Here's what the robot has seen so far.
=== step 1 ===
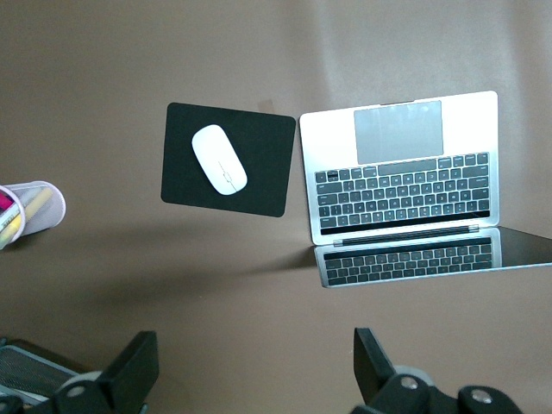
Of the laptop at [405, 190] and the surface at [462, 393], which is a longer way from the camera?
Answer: The laptop at [405, 190].
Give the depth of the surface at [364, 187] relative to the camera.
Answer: 20.9 inches.
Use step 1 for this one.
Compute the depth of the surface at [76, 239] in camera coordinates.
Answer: 22.4 inches.
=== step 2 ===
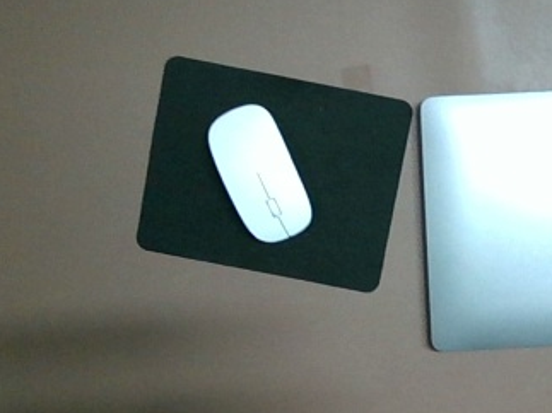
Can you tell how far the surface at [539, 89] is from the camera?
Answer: 20.7 inches.
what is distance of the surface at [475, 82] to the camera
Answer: 21.0 inches.
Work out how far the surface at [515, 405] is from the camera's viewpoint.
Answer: 20.9 inches.
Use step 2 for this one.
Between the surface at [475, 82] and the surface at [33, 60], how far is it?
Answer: 14.3 inches.
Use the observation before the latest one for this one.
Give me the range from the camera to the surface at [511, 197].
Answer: 20.9 inches.
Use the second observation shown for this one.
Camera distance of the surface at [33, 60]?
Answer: 23.2 inches.
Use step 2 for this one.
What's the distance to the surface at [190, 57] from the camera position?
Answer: 22.4 inches.
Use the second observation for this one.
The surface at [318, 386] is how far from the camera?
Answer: 21.9 inches.
